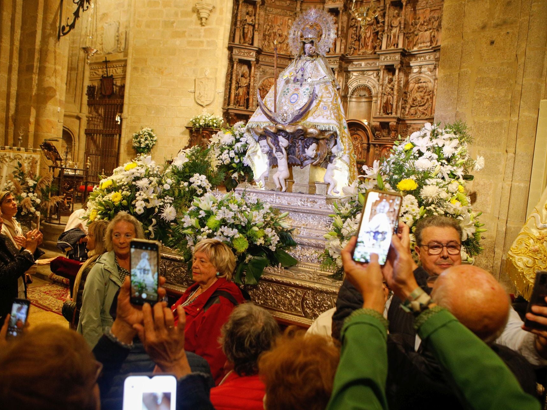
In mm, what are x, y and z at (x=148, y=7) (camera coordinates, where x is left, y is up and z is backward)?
(3527, 5578, -12648)

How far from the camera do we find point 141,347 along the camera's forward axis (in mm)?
1904

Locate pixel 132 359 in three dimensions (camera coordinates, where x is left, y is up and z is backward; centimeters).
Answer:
(61, -67, -195)

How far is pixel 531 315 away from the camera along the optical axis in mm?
1527

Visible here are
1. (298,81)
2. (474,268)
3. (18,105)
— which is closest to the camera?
(474,268)

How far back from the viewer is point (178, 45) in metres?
12.4

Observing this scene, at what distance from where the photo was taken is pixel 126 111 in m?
12.9

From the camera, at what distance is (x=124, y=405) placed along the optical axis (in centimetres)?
124

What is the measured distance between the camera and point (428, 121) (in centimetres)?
1117

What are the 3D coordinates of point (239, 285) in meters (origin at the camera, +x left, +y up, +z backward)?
(0.28, -0.67, -3.73)

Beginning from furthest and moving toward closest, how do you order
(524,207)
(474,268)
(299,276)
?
(524,207) → (299,276) → (474,268)

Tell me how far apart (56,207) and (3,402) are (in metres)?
9.84

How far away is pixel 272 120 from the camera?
5563mm

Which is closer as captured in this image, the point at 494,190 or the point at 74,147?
the point at 494,190

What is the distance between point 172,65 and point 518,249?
11.3 m

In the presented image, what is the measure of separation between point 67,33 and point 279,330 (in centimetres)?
1001

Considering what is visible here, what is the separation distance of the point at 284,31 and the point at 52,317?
10.0 meters

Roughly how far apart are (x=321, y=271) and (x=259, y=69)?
31.7 ft

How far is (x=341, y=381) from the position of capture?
3.48 ft

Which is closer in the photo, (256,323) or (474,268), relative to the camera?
(474,268)

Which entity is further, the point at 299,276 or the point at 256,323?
the point at 299,276

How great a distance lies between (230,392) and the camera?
1.85 meters

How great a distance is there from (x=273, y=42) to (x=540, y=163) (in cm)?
964
